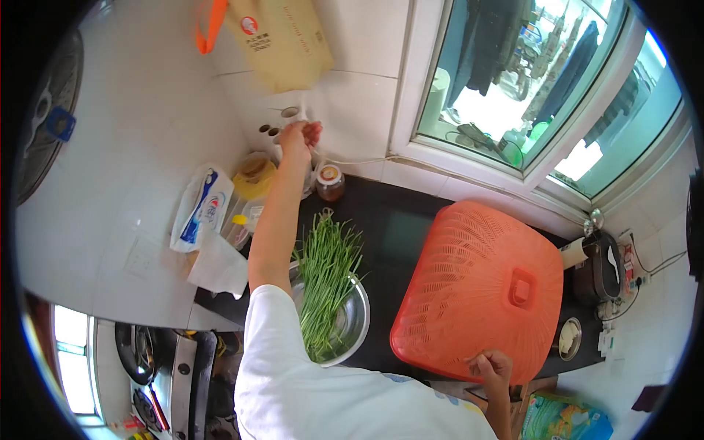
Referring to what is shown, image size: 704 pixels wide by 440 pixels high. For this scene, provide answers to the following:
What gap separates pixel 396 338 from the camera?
534 millimetres

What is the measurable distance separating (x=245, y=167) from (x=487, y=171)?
0.763 meters

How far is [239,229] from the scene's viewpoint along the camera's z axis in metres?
0.621

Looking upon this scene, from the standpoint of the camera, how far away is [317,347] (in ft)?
1.745

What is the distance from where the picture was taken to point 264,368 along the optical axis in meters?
0.178

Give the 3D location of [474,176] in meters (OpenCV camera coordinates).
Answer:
(0.346, -0.142, 0.604)

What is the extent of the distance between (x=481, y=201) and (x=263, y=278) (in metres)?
0.672

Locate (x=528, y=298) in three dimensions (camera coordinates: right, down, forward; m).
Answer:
(0.425, 0.189, 0.428)

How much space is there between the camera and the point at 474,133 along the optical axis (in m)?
0.694

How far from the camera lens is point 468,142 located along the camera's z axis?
64.7cm

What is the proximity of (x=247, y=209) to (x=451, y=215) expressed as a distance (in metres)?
0.588

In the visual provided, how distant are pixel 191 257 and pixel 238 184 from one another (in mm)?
279

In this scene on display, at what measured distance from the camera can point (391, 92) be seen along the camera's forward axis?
0.433m

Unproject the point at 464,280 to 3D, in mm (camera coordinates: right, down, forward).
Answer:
(240, 130, 465)

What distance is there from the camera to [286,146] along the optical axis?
1.308 feet

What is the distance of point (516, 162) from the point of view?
2.167 feet

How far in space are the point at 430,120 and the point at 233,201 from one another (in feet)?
2.046
